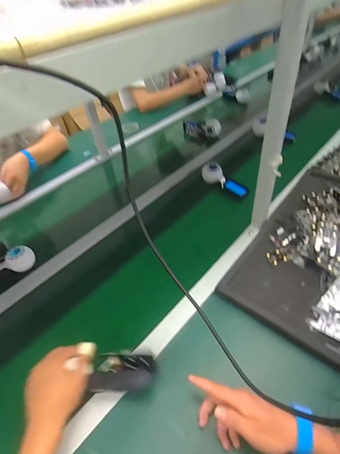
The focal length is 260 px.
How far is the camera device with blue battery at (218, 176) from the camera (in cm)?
83.5
